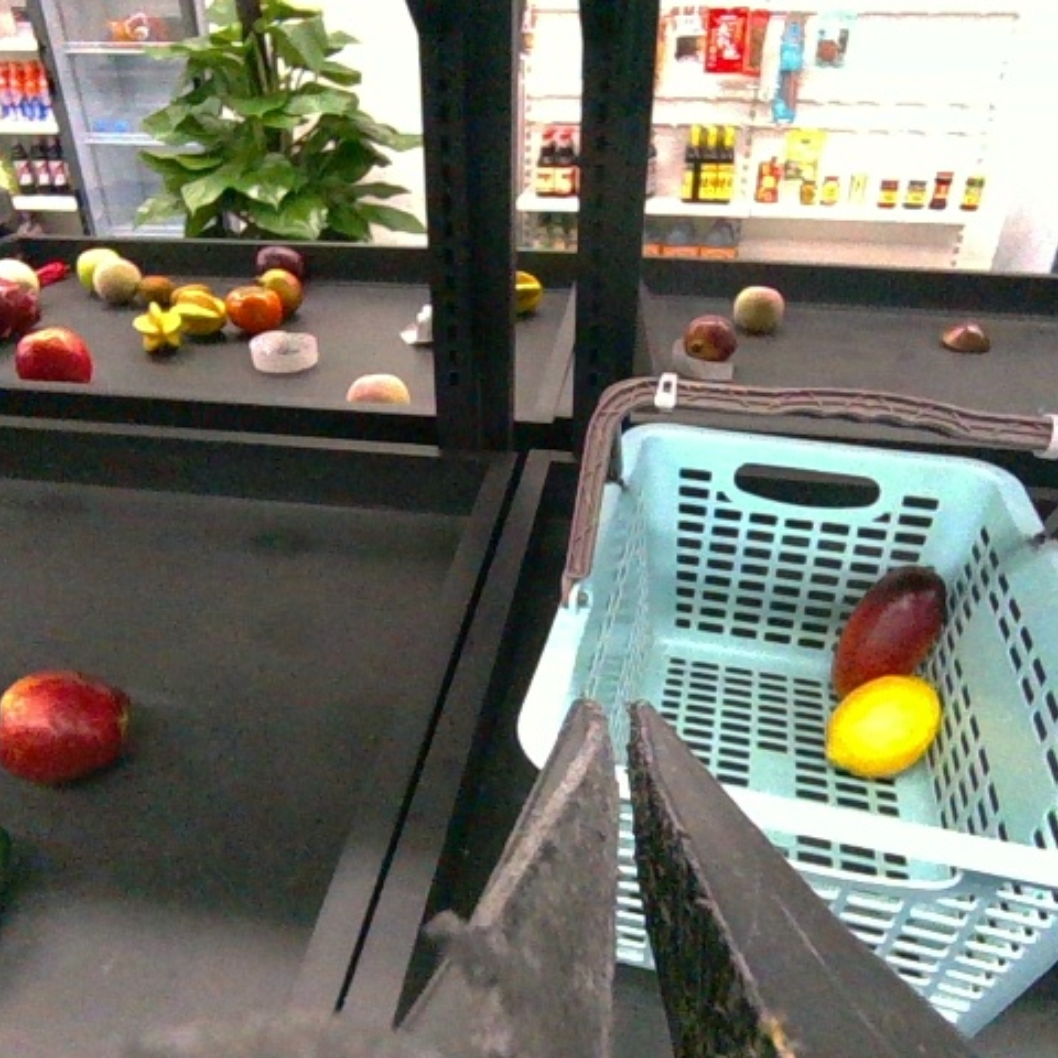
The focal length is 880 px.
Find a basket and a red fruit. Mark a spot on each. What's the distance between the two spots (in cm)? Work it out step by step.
Basket: pixel (699, 505), depth ≈ 69.4 cm
Red fruit: pixel (60, 726), depth ≈ 59.8 cm
Offset in the image plane ≈ 48.1 cm
Depth offset = 69.4 - 59.8 = 9.6 cm
Distance = √(offset in the image plane² + depth offset²) = √(48.1² + 9.6²) = 49.0 cm
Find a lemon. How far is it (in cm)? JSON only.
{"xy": [887, 726], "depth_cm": 59.5}
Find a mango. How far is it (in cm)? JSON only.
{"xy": [891, 627], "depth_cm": 64.0}
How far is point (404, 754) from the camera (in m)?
0.571
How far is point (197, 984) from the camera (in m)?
0.493
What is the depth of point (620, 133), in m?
0.772
